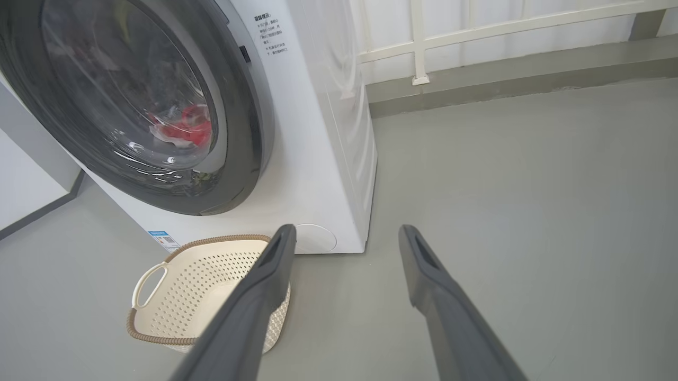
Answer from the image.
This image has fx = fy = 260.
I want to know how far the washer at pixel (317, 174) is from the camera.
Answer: 44.1 centimeters
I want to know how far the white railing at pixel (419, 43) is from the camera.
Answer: 96.0 centimeters
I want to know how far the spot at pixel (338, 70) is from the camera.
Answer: 44.8 centimeters
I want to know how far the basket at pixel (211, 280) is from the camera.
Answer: 62.5 centimeters
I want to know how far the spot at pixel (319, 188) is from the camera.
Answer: 46.3 centimeters
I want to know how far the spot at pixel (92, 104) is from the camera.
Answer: 45.6 centimeters
